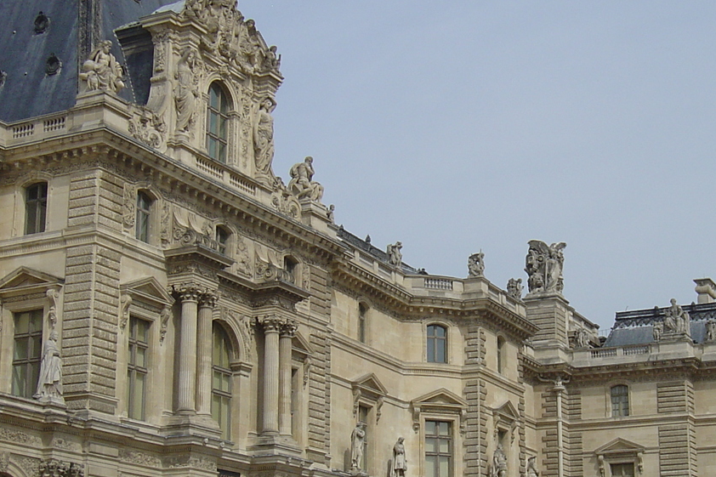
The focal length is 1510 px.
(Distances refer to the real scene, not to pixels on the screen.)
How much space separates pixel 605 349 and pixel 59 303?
38182 millimetres

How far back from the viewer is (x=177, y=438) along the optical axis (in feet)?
146

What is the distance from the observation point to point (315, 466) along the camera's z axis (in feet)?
170

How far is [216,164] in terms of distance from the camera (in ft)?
161

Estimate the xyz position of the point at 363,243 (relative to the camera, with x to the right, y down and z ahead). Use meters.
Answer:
(0.26, 0.24, 68.34)

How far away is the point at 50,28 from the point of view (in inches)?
1965

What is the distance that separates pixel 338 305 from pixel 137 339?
14.2m

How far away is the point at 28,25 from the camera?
166ft

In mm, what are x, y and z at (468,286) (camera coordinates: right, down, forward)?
(4681, 2024, 64184)

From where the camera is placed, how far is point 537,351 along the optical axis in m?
74.6

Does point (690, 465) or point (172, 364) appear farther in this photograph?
point (690, 465)

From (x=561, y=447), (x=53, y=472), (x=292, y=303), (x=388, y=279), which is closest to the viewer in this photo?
(x=53, y=472)

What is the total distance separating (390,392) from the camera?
61098 mm

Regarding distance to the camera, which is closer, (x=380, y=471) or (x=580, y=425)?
(x=380, y=471)

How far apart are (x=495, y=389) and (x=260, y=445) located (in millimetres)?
18112

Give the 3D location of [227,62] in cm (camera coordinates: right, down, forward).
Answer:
(-438, -592, 5166)

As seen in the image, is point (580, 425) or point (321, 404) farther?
point (580, 425)

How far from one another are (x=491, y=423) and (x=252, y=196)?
60.8 ft

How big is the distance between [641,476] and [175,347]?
34.2 meters

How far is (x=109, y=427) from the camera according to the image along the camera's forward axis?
42375 mm

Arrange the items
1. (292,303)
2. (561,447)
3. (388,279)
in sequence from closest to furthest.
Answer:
(292,303), (388,279), (561,447)

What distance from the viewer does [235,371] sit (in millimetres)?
49453

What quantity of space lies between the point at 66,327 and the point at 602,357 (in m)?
38.0
